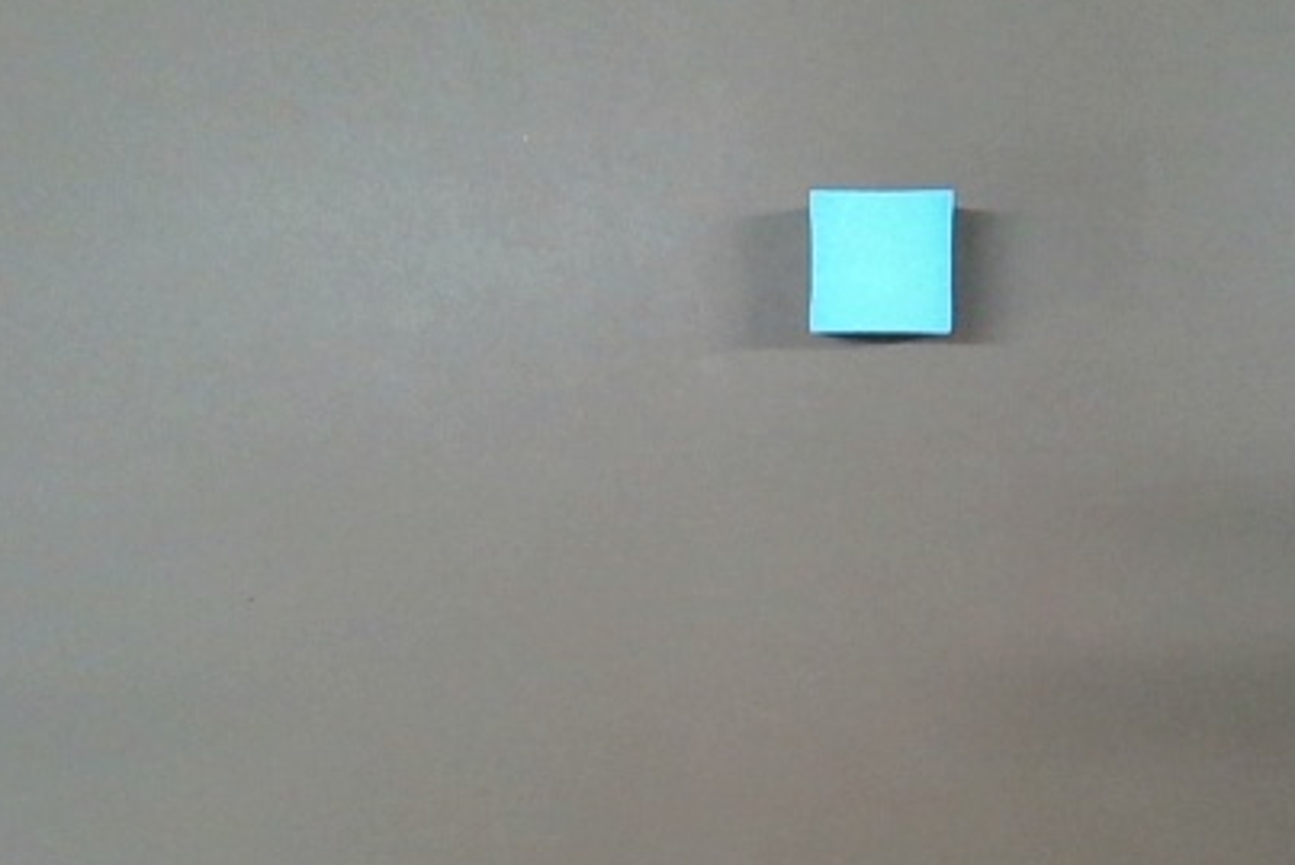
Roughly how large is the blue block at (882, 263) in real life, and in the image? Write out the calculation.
Real size ≈ 5.9 cm
Opposite edges: (882, 191), (882, 332)
Apparent size = 332 - 191 = 141 px
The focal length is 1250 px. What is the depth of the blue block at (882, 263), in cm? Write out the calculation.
Depth = focal length · real size / apparent size = 1250 · 5.9 / 141 = 52.3 cm
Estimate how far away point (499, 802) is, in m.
0.644
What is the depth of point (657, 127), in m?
0.587
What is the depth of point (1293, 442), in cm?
58.9
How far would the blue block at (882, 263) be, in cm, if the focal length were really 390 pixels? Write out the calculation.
Depth = focal length · real size / apparent size = 390 · 5.9 / 141 = 16.3 cm
